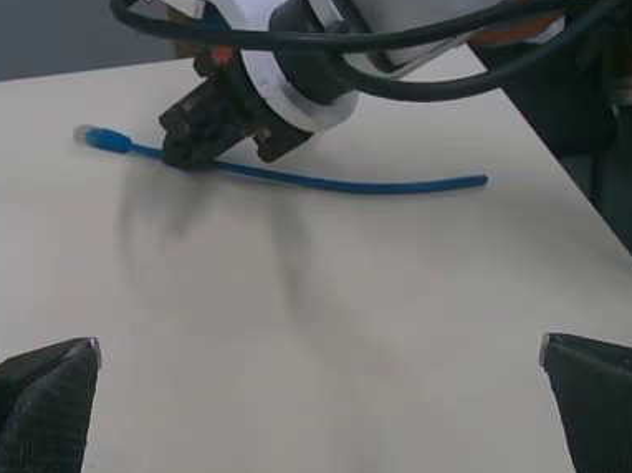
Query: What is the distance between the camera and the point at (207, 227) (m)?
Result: About 0.333 metres
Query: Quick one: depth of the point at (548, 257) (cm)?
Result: About 31.3 centimetres
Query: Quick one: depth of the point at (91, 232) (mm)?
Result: About 331 millimetres
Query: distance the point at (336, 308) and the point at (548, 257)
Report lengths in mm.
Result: About 106 millimetres
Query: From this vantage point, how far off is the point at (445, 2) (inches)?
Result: About 9.5 inches
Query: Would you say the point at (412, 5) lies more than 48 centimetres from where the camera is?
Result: No
